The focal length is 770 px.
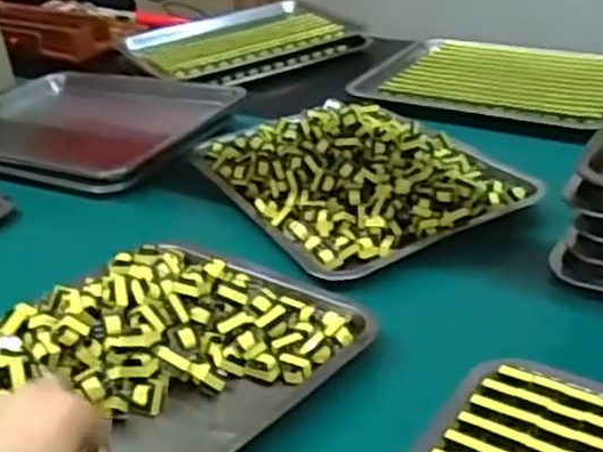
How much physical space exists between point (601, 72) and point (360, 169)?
1.703 feet

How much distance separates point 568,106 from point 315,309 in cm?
54.7

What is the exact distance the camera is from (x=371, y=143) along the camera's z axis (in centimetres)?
83.4

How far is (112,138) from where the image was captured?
3.788ft

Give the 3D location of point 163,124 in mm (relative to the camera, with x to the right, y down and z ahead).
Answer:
(-209, -154, 1183)

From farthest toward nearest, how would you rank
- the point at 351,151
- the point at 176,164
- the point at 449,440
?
the point at 176,164
the point at 351,151
the point at 449,440

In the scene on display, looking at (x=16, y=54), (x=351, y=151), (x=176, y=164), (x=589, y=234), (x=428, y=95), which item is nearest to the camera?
(x=589, y=234)

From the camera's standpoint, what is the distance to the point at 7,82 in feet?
4.209

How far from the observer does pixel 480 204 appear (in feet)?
2.585

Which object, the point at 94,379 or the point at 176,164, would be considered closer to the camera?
the point at 94,379

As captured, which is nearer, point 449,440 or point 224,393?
point 449,440

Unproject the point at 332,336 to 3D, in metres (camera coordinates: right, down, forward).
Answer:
(0.025, 0.087, 0.605)

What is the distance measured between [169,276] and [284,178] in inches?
9.38

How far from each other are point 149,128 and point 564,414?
0.824 meters

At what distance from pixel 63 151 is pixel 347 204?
1.790 feet

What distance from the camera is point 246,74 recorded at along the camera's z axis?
1256mm

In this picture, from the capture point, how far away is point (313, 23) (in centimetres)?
135.3

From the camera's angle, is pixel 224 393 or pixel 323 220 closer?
pixel 224 393

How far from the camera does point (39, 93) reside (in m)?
1.227

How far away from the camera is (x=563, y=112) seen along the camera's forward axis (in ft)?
3.261

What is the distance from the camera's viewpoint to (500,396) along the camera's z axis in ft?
1.756

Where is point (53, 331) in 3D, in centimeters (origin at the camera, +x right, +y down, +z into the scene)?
(-18.1, 7.7, 56.6)

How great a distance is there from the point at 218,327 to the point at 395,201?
0.246 m
